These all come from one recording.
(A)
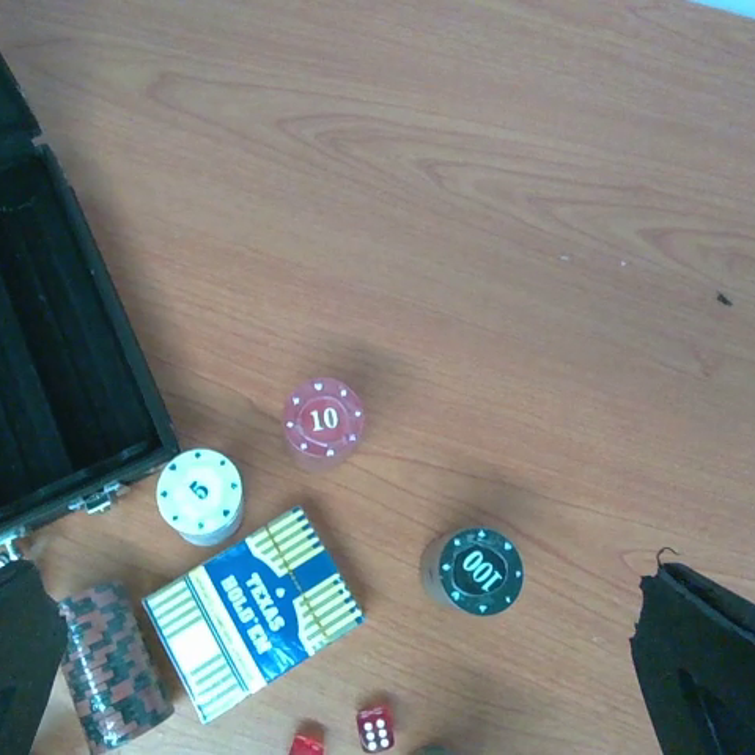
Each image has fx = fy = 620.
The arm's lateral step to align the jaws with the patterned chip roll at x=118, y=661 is 10 centimeters to the left.
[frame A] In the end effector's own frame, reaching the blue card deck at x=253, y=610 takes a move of 4 centimeters to the left, 16 centimeters down and 15 centimeters forward.
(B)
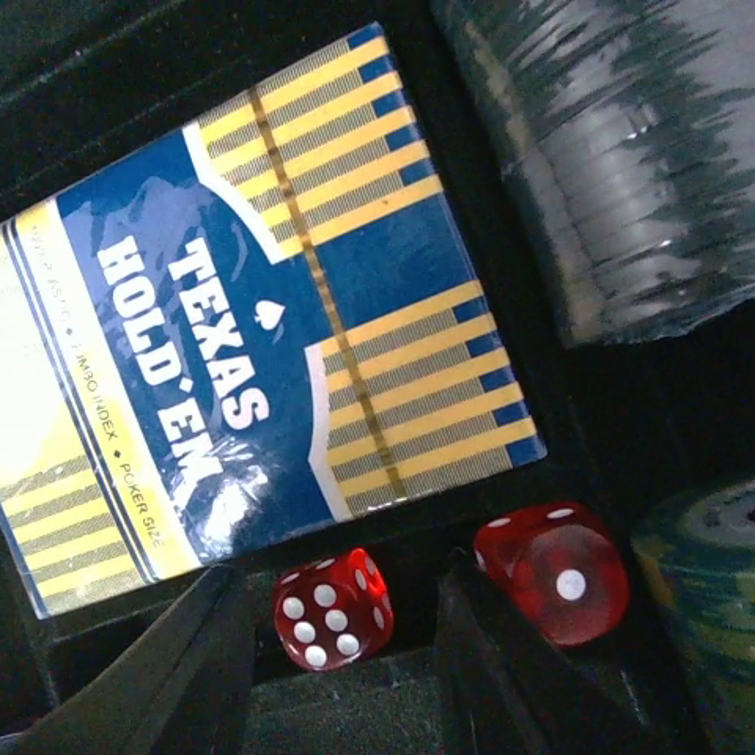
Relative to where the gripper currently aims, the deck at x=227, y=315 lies 2 centimeters to the left and 4 centimeters up.
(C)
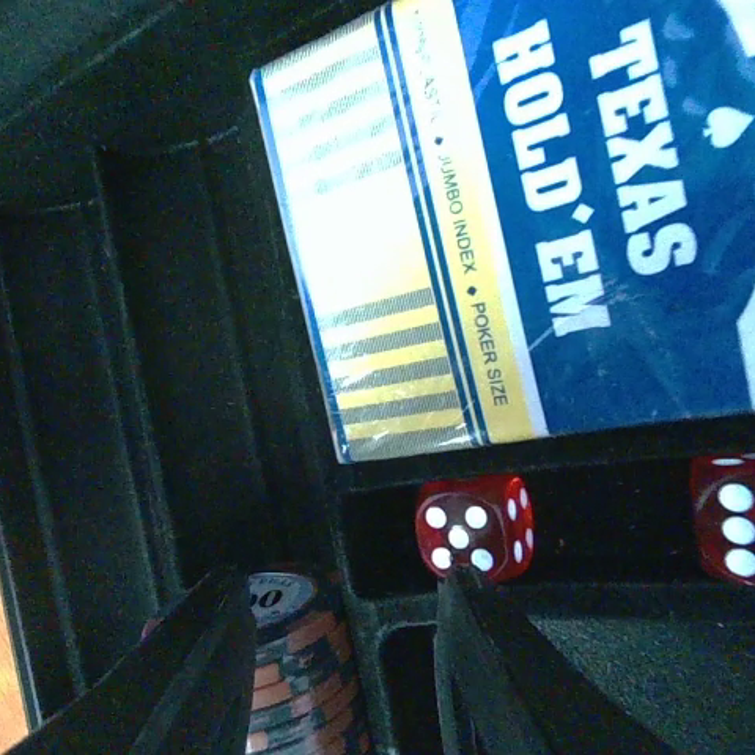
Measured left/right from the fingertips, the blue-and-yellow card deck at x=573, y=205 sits 3 centimeters to the right.
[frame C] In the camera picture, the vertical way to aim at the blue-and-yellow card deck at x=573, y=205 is up.
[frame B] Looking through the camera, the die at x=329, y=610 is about 10 centimeters away.
